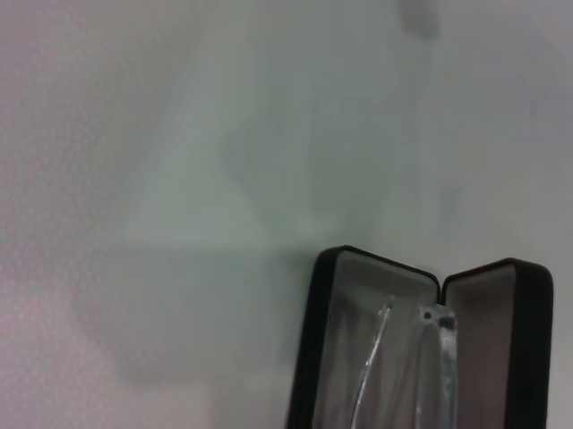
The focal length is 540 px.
How far is the case seen at (313, 358) from me, looking through this camera? -> 227 mm
Estimate the true distance between the case seen at (313, 358) and the spot at pixel (271, 254). -> 47 mm
Find the distance between the spot at pixel (366, 110) and the camera. -> 268 mm
Please report how much more distance separates the camera from the spot at pixel (271, 254) than from the spot at pixel (153, 273). -> 31 mm
Please compute the straight-line distance between the spot at pixel (556, 24) and the spot at pixel (153, 273). -> 339 mm
Taking the spot at pixel (346, 361) as the reference, how far behind it is the spot at pixel (446, 273) in depth? -> 54 mm
If you measured from the camera, would the spot at pixel (556, 24) or the spot at pixel (50, 403) be closer? -> the spot at pixel (50, 403)
Using depth, how far is the spot at pixel (346, 361) from the spot at pixel (446, 273)? -> 86 mm
